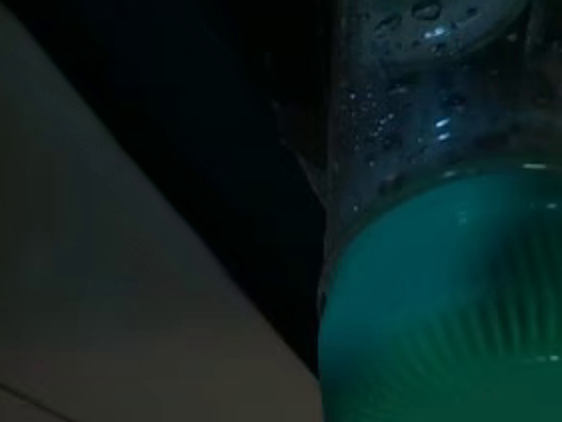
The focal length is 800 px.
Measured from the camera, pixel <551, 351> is 6.1cm away.
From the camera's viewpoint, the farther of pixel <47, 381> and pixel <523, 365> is pixel <47, 381>.
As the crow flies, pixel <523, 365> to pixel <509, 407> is 0.5cm.
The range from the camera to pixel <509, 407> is 6.5cm.
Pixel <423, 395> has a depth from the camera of 6.5cm.
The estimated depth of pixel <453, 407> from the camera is 6.5cm.
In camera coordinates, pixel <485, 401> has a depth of 6.5cm.
